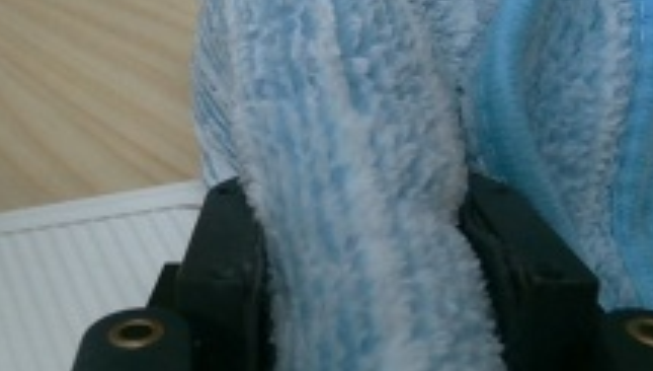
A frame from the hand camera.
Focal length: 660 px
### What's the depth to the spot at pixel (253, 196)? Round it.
8 cm

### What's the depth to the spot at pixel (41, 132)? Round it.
17 cm

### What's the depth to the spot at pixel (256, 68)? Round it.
9 cm

